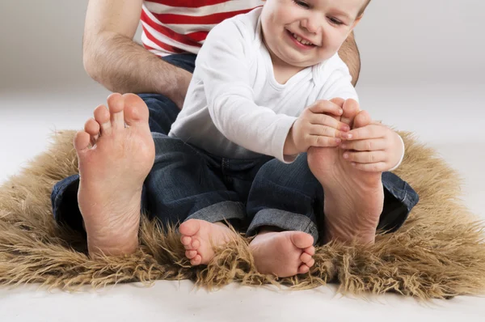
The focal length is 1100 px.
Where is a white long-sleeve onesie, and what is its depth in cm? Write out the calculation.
Location: (250, 94)
Edge pixels: (172, 124), (348, 71)
Size in the image = sqrt((348 - 172)**2 + (124 - 71)**2) = 184 px
Real size ~ 30.7 cm
Distance from the camera = focal length * real size / size in the image = 1100 * 30.7 / 184 = 183.5 cm
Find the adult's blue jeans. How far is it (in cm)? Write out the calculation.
Location: (229, 184)
Edge pixels: (61, 180), (410, 206)
Size in the image = sqrt((410 - 61)**2 + (206 - 180)**2) = 350 px
Real size ~ 57.6 cm
Distance from the camera = focal length * real size / size in the image = 1100 * 57.6 / 350 = 181.0 cm
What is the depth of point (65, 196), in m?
1.776
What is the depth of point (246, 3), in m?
2.464
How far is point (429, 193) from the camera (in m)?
2.061
